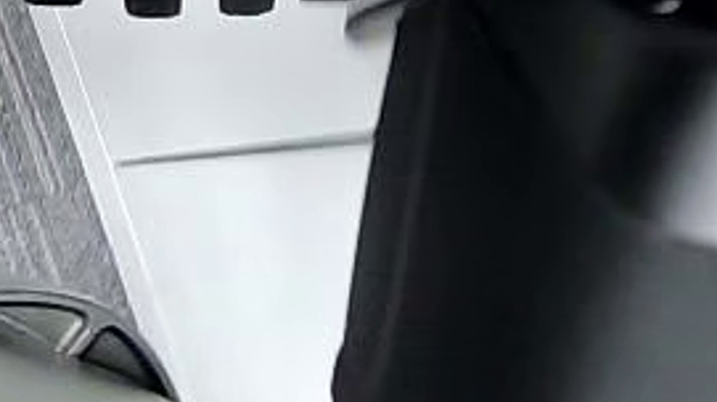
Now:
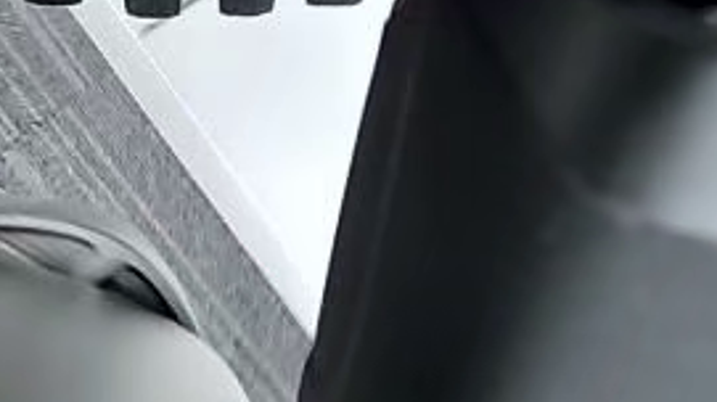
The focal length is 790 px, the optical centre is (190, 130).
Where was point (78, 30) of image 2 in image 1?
[65, 134]
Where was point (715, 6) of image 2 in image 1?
on the gripper
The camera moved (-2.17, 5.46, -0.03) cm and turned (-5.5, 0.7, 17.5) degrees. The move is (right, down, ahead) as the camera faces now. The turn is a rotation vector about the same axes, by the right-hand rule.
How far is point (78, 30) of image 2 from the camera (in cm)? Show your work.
Match in image 1: (65, 134)
Lens distortion: small
With the camera's turn undone = (65, 134) rotated by (5.5, -0.7, -17.5) degrees = (50, 98)
Shift in y = 98 - 30 = 68 px
Pixels from centre = 98 - 130 = -32 px
Depth = (focal length * move down - pixels from centre * move ahead) / shift = (790 * 5.46 - (-32) * (-0.03)) / 68 = (4313.4 - 0.96) / 68 = 4312.44 / 68 = 63.4 cm
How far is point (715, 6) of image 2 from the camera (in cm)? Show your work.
Match in image 1: it moves with the camera, so can't triangulate
Depth ~ 5.0 cm
